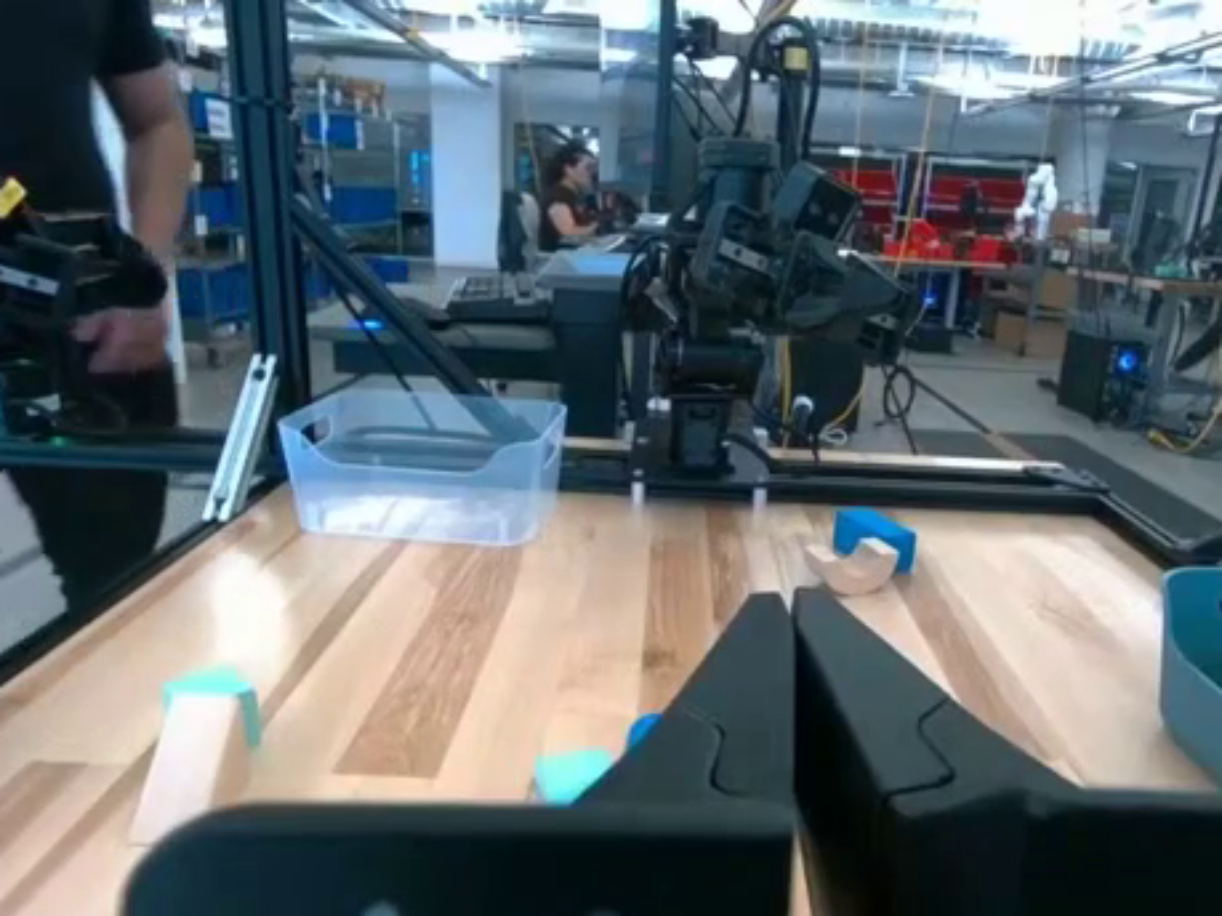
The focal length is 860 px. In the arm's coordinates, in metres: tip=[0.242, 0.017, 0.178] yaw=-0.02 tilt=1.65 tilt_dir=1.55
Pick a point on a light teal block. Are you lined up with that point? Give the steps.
Light teal block: at (219, 680)
Where the gripper would land, going straight down: below the image
Error right in the image ~ -0.220 m
Error up in the image ~ 0.250 m
Image right, in the arm's axes = (cos(yaw), sin(yaw)) = (cos(-0.02), sin(-0.02)) = (1.000, -0.020)
Image up, in the arm's axes = (-sin(yaw), cos(yaw)) = (0.020, 1.000)
Move = error right * image right + error up * image up = -0.220 * (1.000, -0.020) + 0.250 * (0.020, 1.000) = (-0.215, 0.254) m
Goal = tip + move = (0.242, 0.017) + (-0.215, 0.254) = (0.027, 0.271) m
Distance to move = sqrt((-0.215)**2 + 0.254**2) = 0.333 m
Lined up (within 0.02 m)? 0.333 >= 0.02, so no
